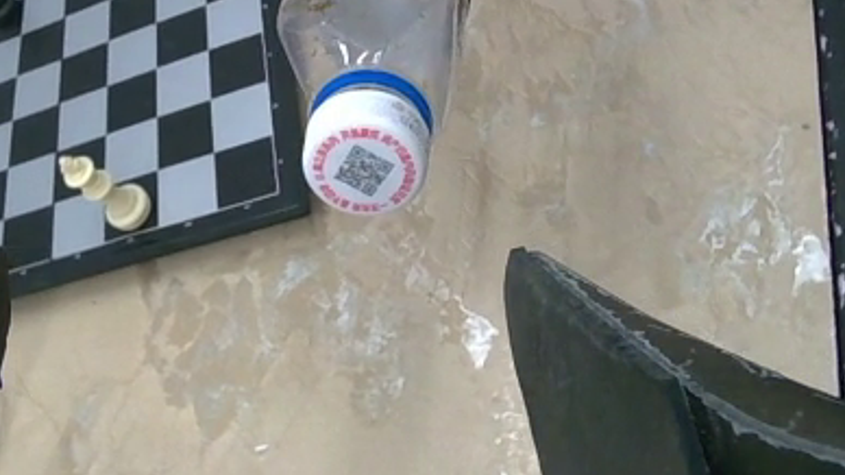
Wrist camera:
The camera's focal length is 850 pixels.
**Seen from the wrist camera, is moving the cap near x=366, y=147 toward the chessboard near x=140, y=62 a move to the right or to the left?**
left

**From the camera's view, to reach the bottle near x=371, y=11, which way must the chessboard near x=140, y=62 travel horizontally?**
right

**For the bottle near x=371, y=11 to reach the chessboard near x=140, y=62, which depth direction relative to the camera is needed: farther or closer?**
farther

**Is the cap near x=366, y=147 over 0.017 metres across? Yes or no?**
Yes

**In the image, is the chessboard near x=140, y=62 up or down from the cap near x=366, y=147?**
up

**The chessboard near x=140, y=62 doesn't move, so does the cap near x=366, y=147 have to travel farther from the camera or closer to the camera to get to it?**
farther

